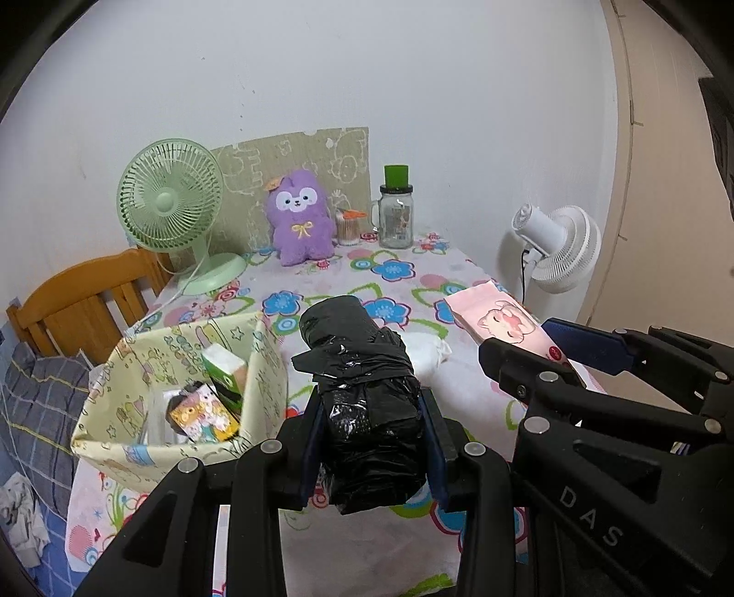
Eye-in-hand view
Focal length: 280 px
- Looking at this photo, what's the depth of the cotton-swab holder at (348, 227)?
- 0.626 m
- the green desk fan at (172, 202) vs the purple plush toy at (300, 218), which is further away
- the purple plush toy
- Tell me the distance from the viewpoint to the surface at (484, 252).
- 0.860 m
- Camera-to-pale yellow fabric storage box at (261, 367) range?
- 0.216 m
